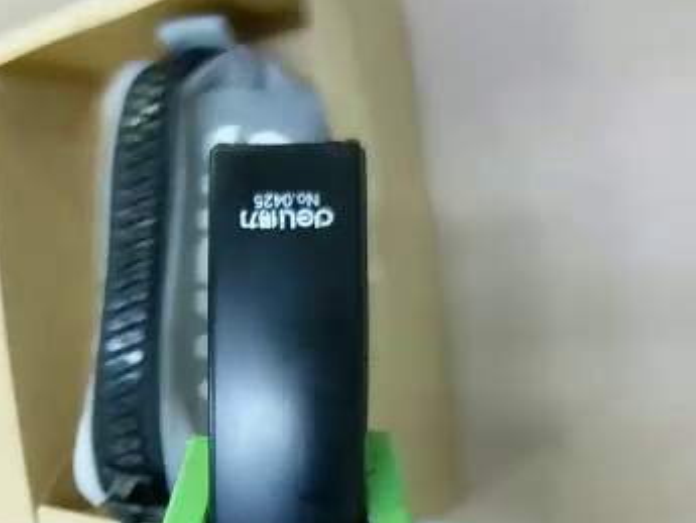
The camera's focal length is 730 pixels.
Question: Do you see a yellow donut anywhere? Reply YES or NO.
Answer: NO

Question: Locate a black deli stapler and estimate the distance from the camera (centimeters).
Answer: (x=289, y=348), 11.7 centimetres

